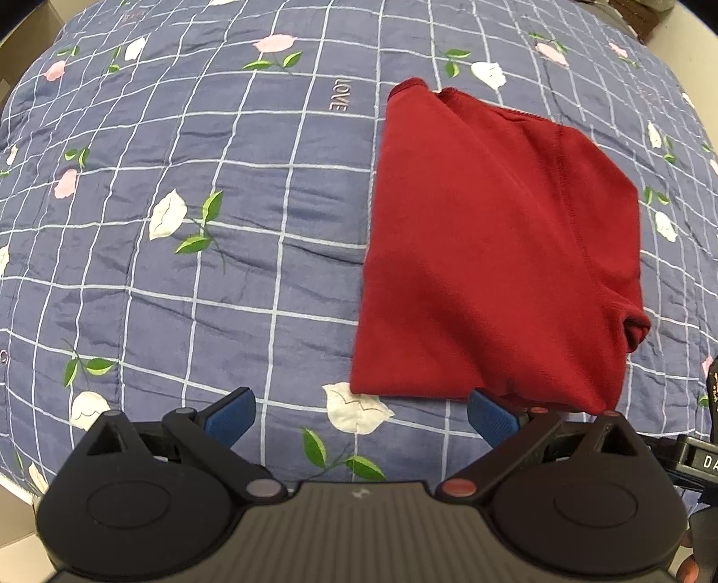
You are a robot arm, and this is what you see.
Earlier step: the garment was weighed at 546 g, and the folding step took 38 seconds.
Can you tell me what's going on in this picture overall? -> A red piece of clothing lies folded on a blue quilt with white grid lines and embroidered pink and white flowers with green leaves. A black gripper with blue pads on its fingers reaches in from the bottom of the view, near the lower edge of the clothing.
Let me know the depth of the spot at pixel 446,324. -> around 7.9 in
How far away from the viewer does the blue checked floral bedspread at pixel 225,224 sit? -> around 9.9 in
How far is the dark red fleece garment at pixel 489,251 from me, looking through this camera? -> around 7.9 in
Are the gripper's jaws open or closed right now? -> The gripper is open, with a wide gap between its two fingers.
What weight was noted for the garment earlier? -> 546 g
